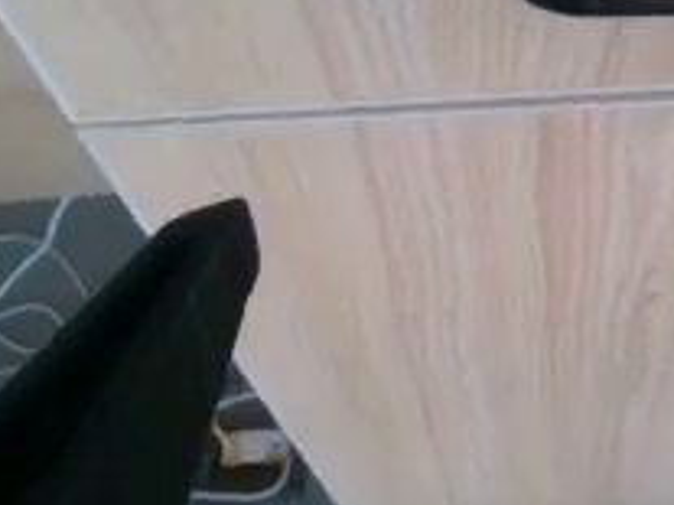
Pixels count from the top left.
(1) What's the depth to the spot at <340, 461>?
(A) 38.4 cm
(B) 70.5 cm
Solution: B
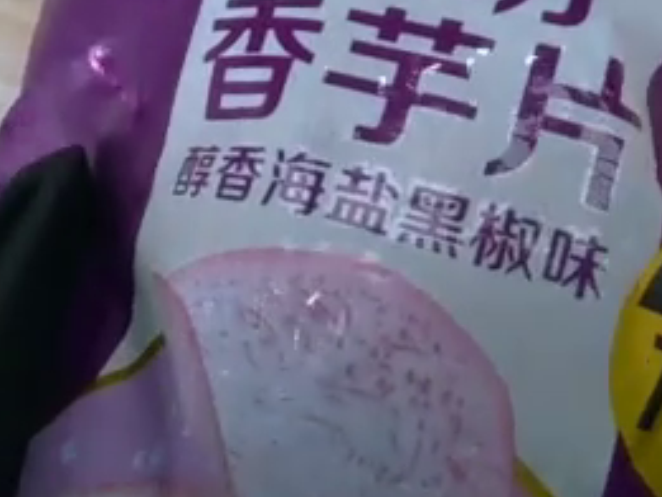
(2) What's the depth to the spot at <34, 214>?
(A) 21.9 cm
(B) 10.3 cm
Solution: B
